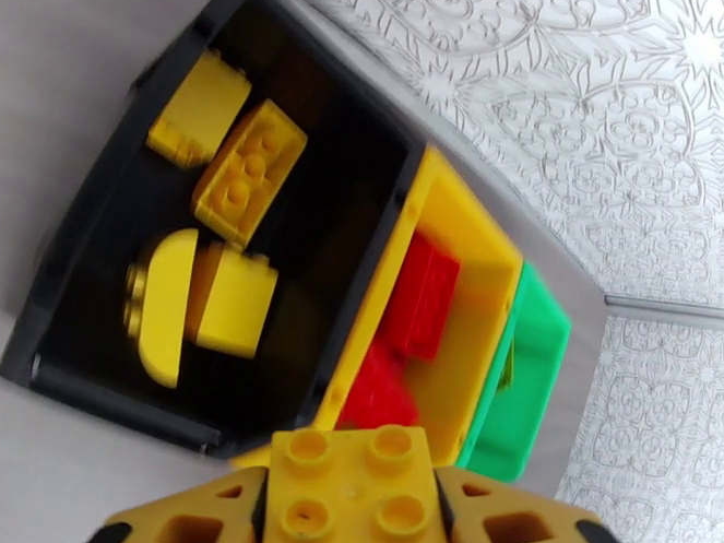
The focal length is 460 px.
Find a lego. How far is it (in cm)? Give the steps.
Pixel: (234, 195)
Opposite edges: (213, 230), (282, 112)
Size in the image = sqrt((282 - 213)^2 + (230 - 112)^2) = 137 px
Physical size: about 6.5 cm
Depth = focal length * physical size / size in the image = 460 * 6.5 / 137 = 21.8 cm
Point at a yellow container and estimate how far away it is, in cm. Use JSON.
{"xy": [442, 209], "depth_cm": 24.1}
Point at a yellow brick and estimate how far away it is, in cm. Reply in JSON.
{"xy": [355, 524], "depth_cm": 7.1}
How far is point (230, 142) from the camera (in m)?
0.205
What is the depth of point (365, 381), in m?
0.217
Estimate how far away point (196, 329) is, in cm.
19.4
